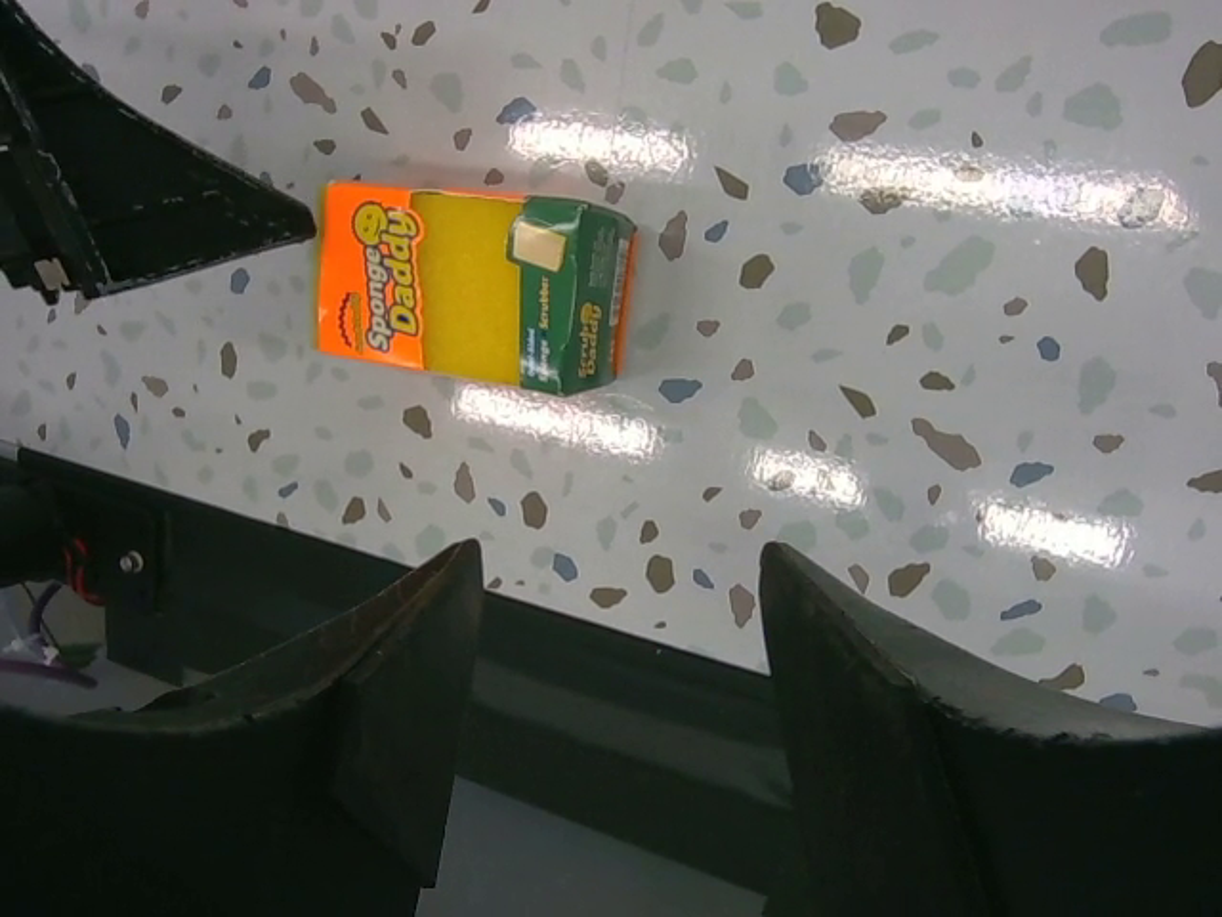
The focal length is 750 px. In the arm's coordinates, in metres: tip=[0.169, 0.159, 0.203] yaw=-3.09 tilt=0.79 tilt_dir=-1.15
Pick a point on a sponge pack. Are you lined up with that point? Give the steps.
Sponge pack: pixel (485, 287)
Going straight down, the gripper lands at: (777, 446)
Gap right in the picture ≈ -0.101 m
Gap up in the picture ≈ 0.065 m
Picture right, in the arm's axes = (cos(yaw), sin(yaw)) = (cos(-3.09), sin(-3.09)) = (-0.999, -0.052)
Picture up, in the arm's axes = (-sin(yaw), cos(yaw)) = (0.052, -0.999)
Move = gap right * picture right + gap up * picture up = -0.101 * (-0.999, -0.052) + 0.065 * (0.052, -0.999) = (0.104, -0.060) m
Target = tip + move = (0.169, 0.159) + (0.104, -0.060) = (0.273, 0.099) m
Distance to move = sqrt(0.104^2 + (-0.060)^2) = 0.120 m
Lined up (within 0.02 m)? 0.120 >= 0.02, so no
